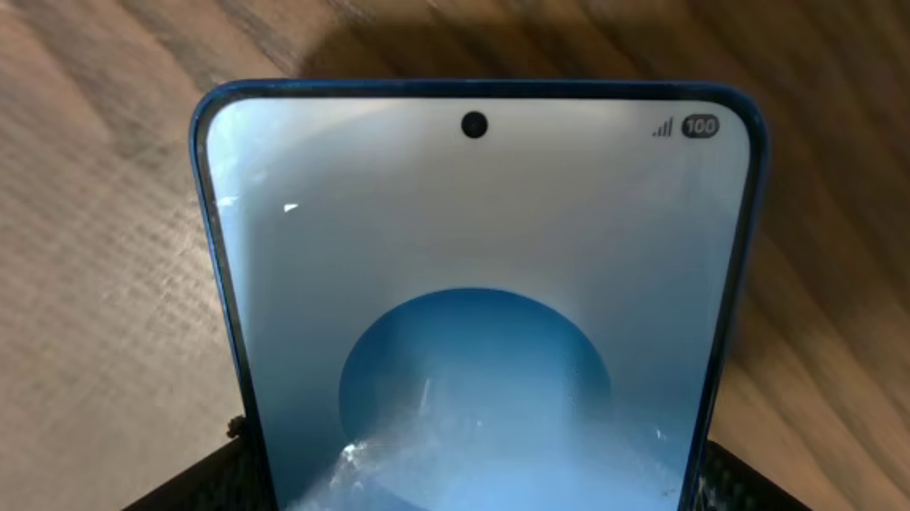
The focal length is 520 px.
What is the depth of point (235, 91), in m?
0.063
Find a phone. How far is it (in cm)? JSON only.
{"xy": [479, 232], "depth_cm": 6.8}
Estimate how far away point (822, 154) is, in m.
0.091
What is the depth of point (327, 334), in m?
0.074
